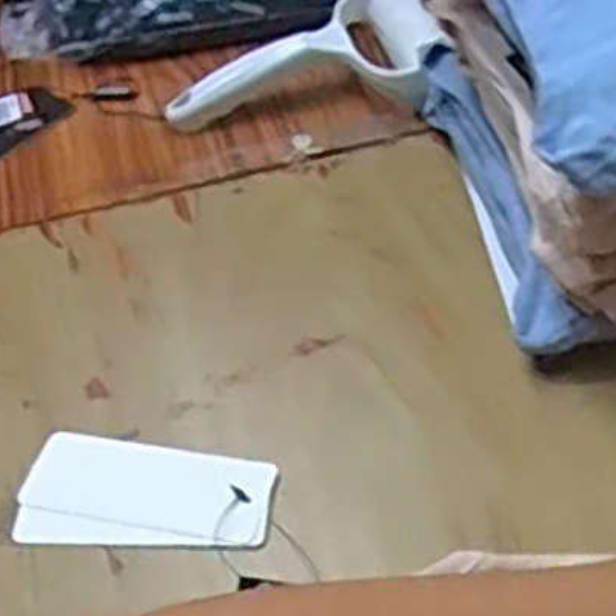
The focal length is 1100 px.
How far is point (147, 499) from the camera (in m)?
0.520
